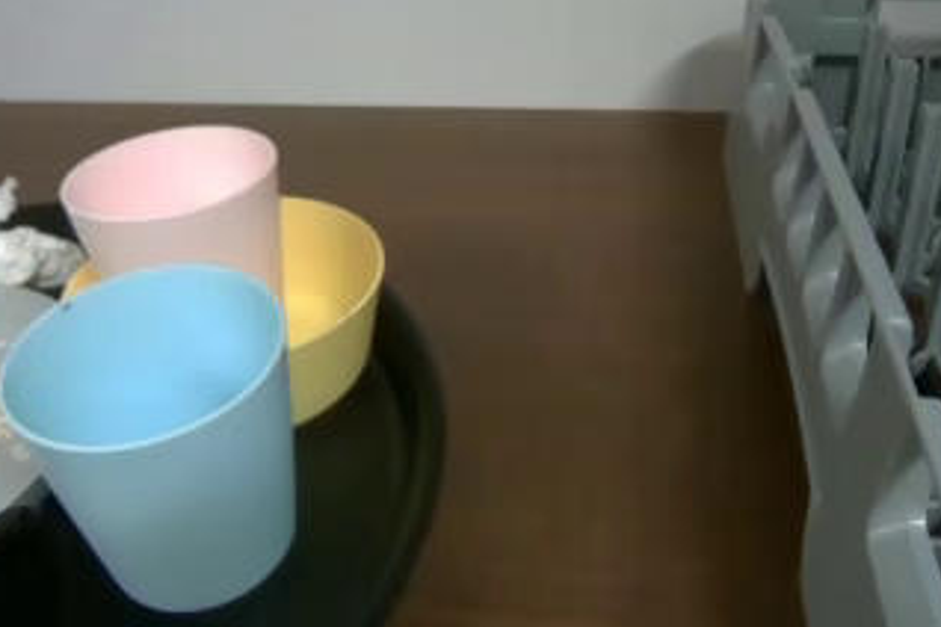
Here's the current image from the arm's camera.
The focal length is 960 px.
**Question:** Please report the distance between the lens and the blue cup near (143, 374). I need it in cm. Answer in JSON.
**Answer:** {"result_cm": 30.3}

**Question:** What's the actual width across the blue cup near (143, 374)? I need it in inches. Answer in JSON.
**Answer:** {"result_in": 2.7}

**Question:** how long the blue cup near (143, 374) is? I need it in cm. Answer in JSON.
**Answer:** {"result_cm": 10.0}

